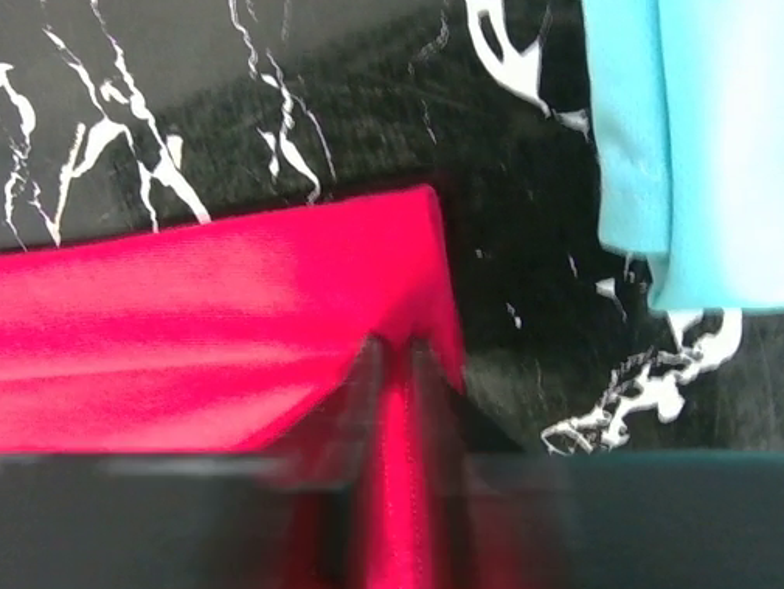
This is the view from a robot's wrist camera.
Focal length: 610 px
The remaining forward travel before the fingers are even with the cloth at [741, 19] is 17 mm.
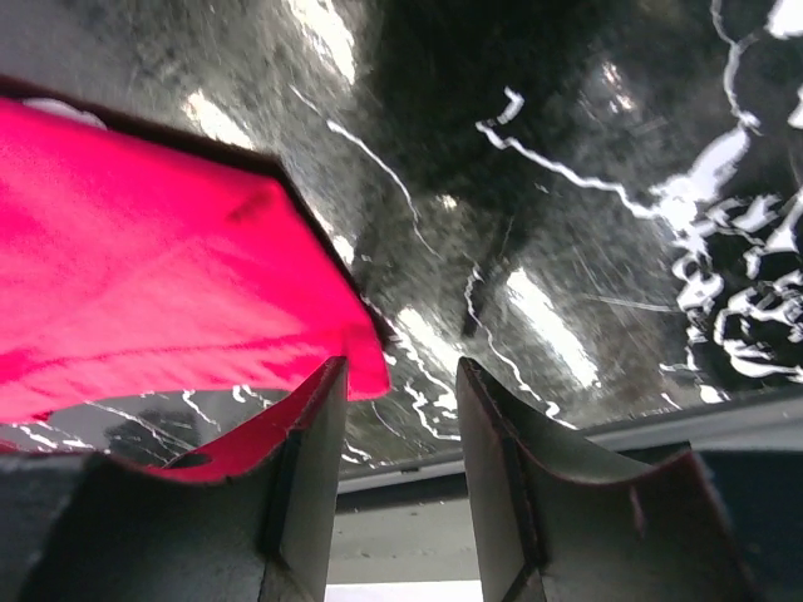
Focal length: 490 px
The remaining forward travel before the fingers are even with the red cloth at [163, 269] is 18 mm.
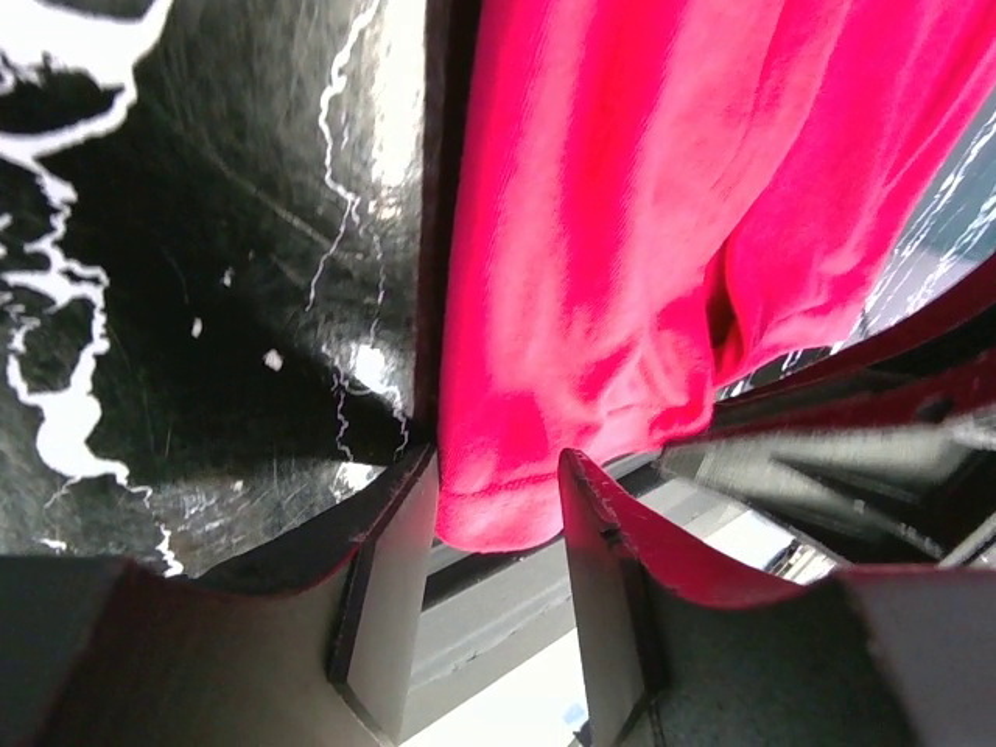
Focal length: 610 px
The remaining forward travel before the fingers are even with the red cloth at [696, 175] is 43 mm.
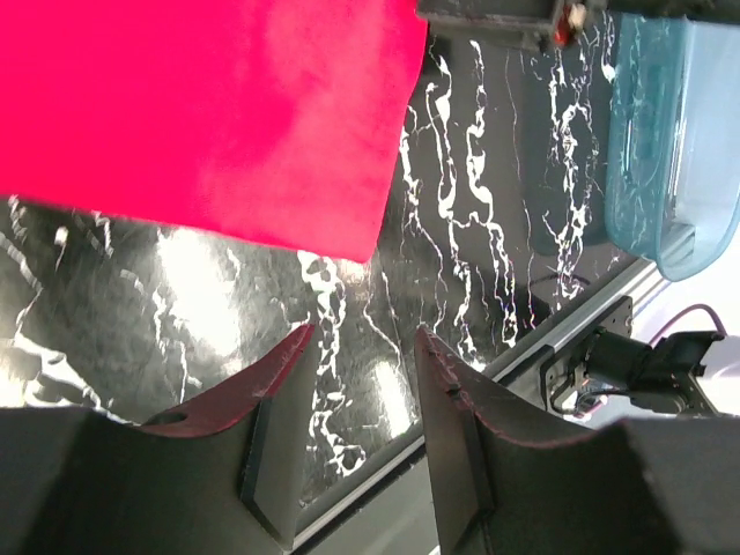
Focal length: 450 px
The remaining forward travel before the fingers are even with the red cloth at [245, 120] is 126 mm.
